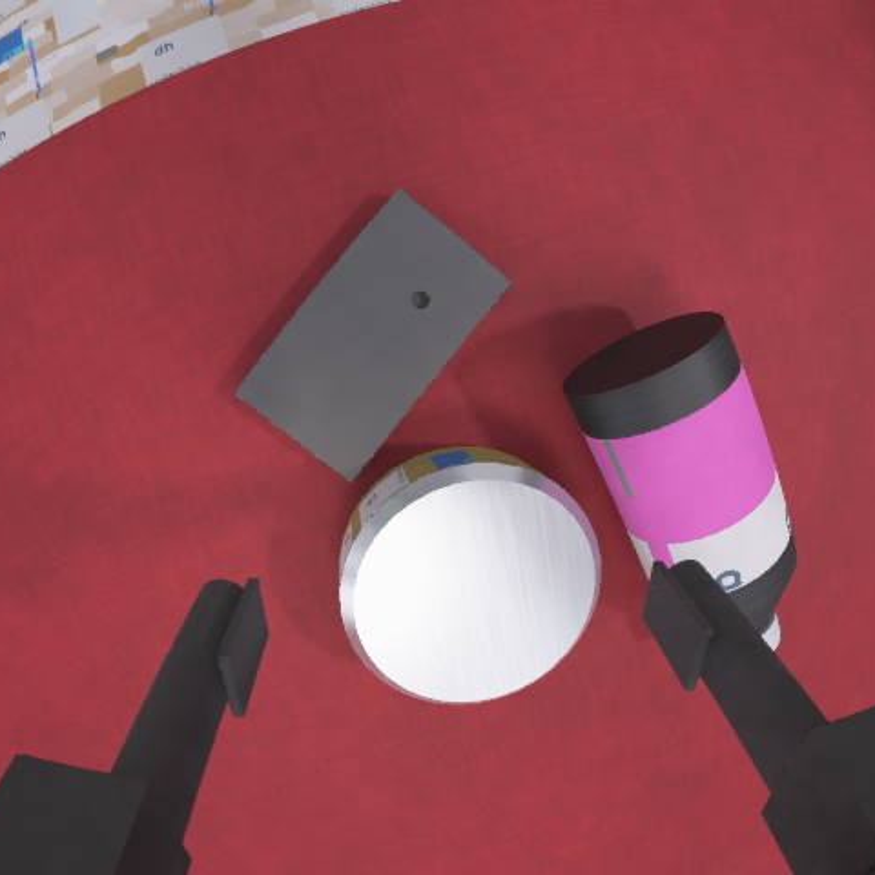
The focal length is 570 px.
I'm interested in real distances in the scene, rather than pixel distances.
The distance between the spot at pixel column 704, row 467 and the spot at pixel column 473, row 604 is 8.0 cm.
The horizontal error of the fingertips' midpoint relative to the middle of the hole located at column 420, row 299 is 6.3 cm.
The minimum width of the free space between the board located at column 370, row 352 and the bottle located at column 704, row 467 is 3.4 cm.
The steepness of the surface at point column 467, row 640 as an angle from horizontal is 0 deg.
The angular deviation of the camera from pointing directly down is 14 deg.
